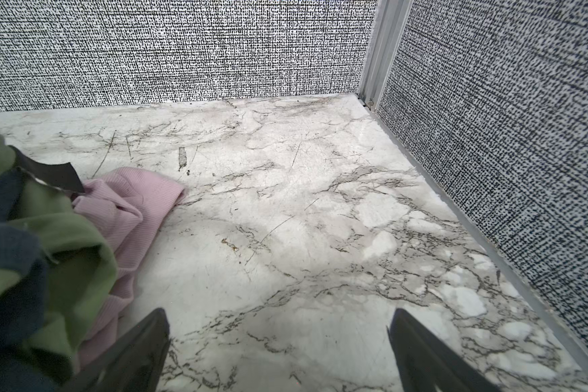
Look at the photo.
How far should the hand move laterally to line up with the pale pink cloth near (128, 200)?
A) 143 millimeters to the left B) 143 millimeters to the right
A
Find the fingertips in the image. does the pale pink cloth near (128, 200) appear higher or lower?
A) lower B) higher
B
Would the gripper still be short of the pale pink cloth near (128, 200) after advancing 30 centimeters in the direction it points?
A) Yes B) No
B
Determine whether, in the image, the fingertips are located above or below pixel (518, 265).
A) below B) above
A
